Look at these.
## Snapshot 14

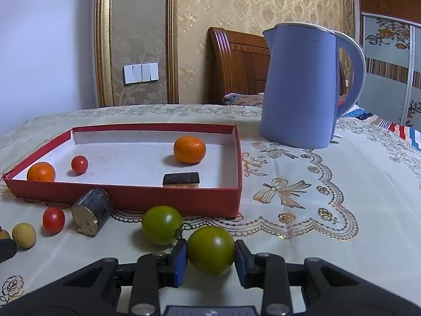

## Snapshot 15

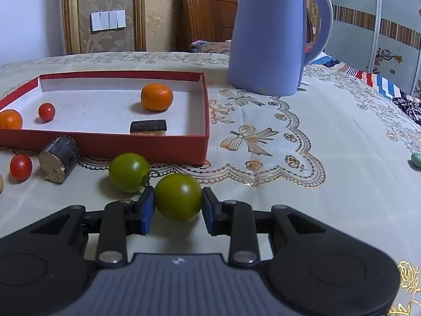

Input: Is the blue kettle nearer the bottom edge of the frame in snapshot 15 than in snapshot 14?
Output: No
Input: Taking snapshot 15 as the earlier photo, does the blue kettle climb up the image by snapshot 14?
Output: No
